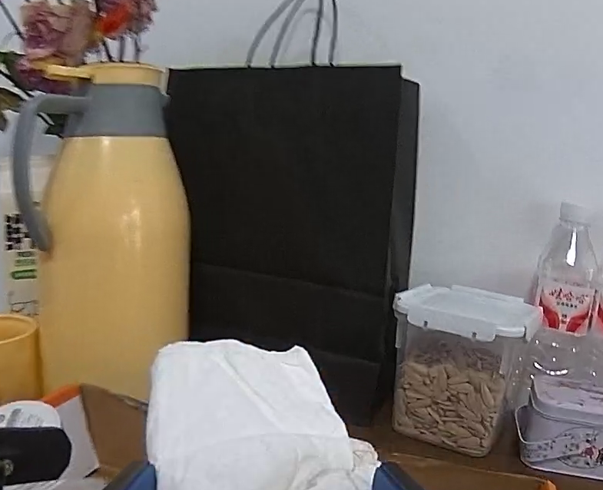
Along the camera's viewing axis, the spot at pixel (123, 217) is 0.436 m out.
The real-world distance between the spot at pixel (121, 58) and the spot at pixel (123, 217) is approximately 0.190 m.
The distance of the spot at pixel (178, 458) from the white cloth at (257, 475) is about 0.020 m.
Between the white cloth at (257, 475) and the spot at pixel (121, 58), the one more in the foreground is the white cloth at (257, 475).
Measured in 3D, the distance from the spot at pixel (365, 121) to the spot at pixel (134, 4) is 0.222 m.
